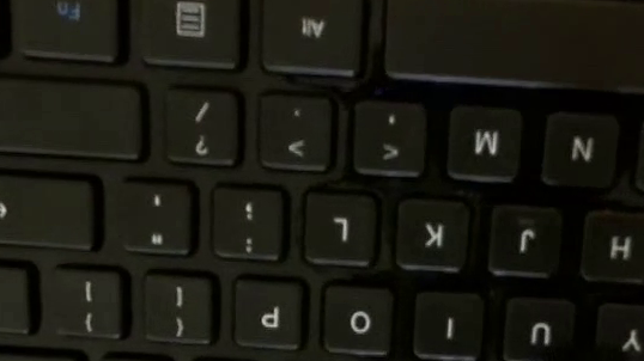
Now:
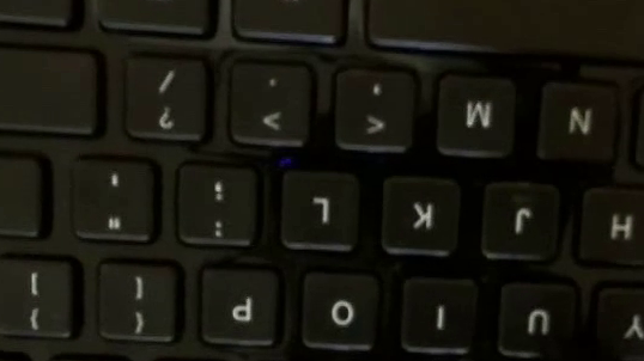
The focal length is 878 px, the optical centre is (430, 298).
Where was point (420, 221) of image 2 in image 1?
[432, 240]
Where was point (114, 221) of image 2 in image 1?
[157, 237]
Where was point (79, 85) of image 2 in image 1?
[125, 116]
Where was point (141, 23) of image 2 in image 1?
[179, 59]
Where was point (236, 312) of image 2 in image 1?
[265, 319]
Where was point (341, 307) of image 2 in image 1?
[359, 317]
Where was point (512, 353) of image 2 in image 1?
out of view
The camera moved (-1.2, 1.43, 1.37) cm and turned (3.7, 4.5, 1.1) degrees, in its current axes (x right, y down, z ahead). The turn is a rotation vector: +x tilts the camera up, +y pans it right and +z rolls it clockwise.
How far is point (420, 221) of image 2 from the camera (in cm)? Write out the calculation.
Match in image 1: (432, 240)
Lens distortion: small
With the camera's turn undone = (432, 240) rotated by (-3.7, -4.5, -1.1) degrees = (362, 297)
Shift in y = 297 - 221 = 76 px
Pixels from centre = 297 - 298 = -1 px
Depth = (focal length · move down - pixels from centre · move ahead) / shift = (878 · 1.43 - (-1) · 1.37) / 76 = (1255.54 - (-1.37)) / 76 = 1256.91 / 76 = 16.5 cm
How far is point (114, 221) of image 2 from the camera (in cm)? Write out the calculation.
Match in image 1: (157, 237)
Lens distortion: small
With the camera's turn undone = (157, 237) rotated by (-3.7, -4.5, -1.1) degrees = (79, 299)
Shift in y = 299 - 221 = 78 px
Pixels from centre = 299 - 298 = 1 px
Depth = (focal length · move down - pixels from centre · move ahead) / shift = (878 · 1.43 - 1 · 1.37) / 78 = (1255.54 - 1.37) / 78 = 1254.17 / 78 = 16.1 cm
